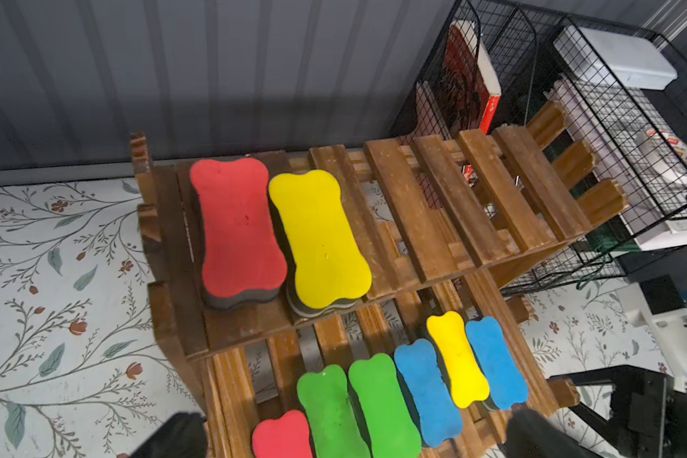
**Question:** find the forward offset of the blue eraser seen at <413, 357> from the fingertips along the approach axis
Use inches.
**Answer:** 5.9 inches

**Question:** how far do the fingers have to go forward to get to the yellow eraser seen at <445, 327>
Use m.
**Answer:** 0.176 metres

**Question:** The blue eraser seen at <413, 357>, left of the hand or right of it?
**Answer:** Right

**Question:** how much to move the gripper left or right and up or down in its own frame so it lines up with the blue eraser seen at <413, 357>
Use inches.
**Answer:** Right 2.0 inches; down 5.1 inches

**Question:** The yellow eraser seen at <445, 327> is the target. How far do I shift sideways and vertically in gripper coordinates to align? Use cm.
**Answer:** Right 8.1 centimetres; down 12.5 centimetres

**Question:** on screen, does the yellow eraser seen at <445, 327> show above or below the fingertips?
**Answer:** Above

